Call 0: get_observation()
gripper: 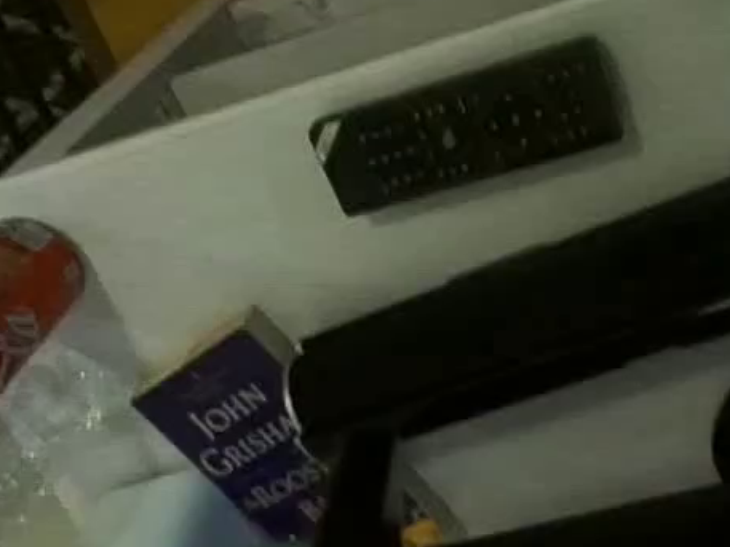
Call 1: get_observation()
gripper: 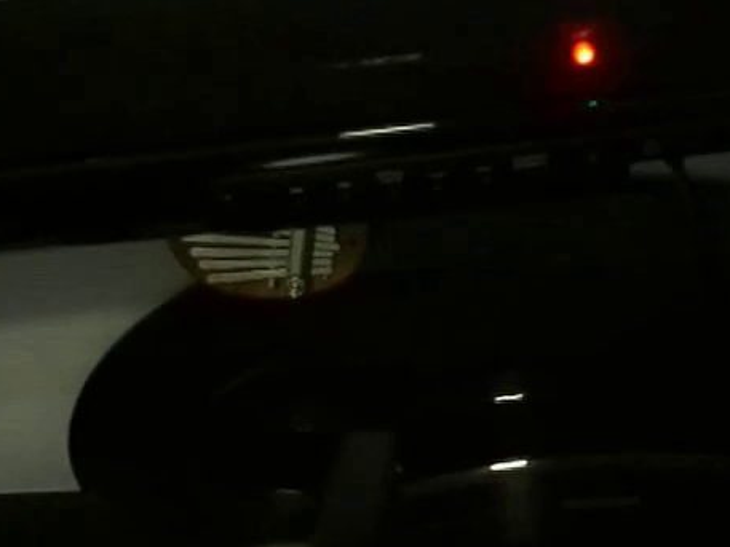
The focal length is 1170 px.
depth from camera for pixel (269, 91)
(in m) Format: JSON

{"estimate_m": 0.333}

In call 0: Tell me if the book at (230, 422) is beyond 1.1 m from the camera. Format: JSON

{"estimate": false}

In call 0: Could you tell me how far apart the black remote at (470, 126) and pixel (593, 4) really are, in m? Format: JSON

{"estimate_m": 0.088}

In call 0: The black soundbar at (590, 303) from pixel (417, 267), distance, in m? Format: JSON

{"estimate_m": 0.128}

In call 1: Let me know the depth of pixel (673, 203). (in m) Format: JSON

{"estimate_m": 0.398}

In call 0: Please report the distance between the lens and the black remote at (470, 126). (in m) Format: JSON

{"estimate_m": 0.613}

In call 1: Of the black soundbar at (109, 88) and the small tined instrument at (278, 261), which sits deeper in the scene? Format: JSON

{"estimate": "small tined instrument"}

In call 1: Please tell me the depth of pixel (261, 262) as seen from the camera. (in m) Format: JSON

{"estimate_m": 0.410}

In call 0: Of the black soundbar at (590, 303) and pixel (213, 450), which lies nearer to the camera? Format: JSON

{"estimate": "black soundbar at (590, 303)"}

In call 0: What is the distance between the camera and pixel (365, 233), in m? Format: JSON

{"estimate_m": 0.685}

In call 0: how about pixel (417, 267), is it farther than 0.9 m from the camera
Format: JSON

{"estimate": false}

